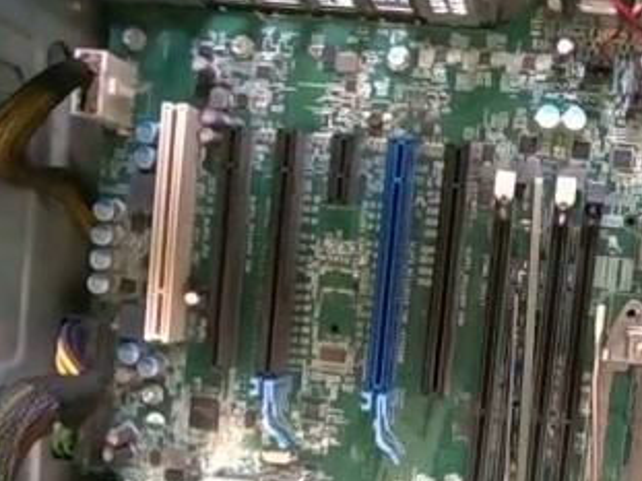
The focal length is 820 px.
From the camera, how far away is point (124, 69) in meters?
0.31

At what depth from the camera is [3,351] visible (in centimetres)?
28.8

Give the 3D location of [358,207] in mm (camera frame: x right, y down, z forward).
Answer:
(14, -11, 299)

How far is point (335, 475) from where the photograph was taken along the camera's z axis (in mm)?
297

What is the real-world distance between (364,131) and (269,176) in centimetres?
3.9

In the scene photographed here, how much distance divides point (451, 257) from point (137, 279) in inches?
4.68

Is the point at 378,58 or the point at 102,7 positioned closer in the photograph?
the point at 378,58

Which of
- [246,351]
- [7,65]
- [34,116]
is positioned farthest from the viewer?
[246,351]

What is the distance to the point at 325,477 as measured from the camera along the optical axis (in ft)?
0.98

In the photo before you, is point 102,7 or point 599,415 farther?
point 102,7

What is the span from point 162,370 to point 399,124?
12.6 cm

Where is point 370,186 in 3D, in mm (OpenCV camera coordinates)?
(19, -19, 298)

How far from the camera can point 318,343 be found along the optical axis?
0.30 meters

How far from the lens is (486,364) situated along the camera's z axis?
28.2 cm

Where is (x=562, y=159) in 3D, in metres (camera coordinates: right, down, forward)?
(0.085, -0.028, 0.282)

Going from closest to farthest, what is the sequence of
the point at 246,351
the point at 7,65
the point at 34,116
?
the point at 34,116 < the point at 7,65 < the point at 246,351

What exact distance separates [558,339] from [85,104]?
0.18m

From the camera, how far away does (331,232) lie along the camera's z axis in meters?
0.30

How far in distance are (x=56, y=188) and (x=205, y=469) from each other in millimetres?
114

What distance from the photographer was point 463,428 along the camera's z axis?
0.939 ft

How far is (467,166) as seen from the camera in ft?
0.93

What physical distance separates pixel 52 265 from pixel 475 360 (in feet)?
0.51
